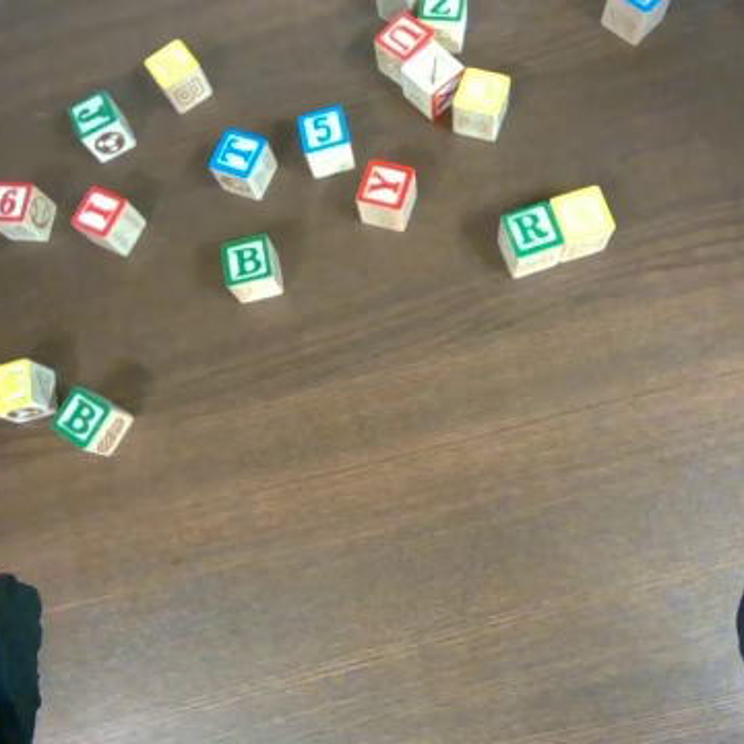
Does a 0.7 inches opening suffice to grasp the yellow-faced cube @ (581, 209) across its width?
no
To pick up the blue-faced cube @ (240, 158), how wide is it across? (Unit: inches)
1.6 inches
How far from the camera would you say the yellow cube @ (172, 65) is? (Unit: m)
0.465 meters
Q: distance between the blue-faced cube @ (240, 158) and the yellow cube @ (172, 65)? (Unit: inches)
3.7 inches
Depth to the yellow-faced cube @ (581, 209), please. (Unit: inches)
15.7 inches
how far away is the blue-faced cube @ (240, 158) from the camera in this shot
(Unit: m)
0.437 meters
